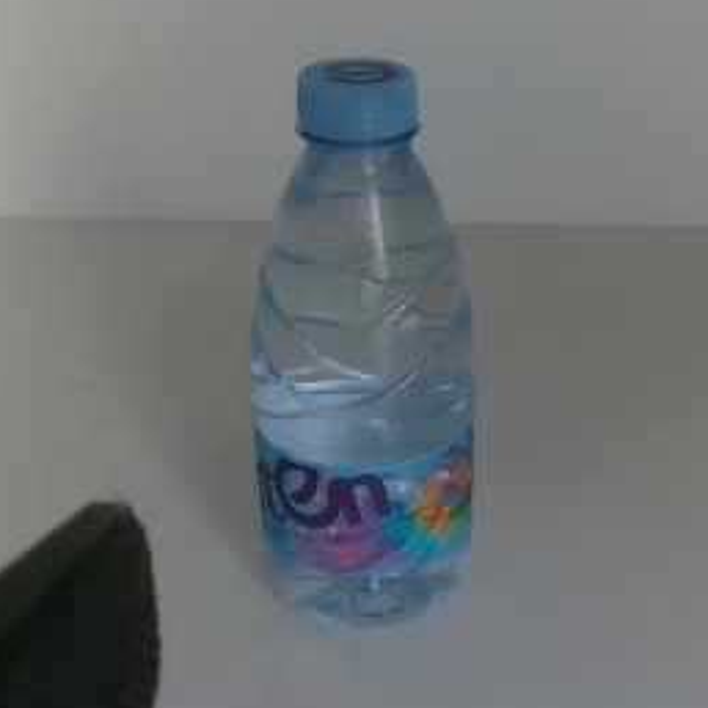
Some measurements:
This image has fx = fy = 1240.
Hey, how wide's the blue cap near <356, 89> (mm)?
30
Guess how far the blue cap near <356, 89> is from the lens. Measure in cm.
32.0
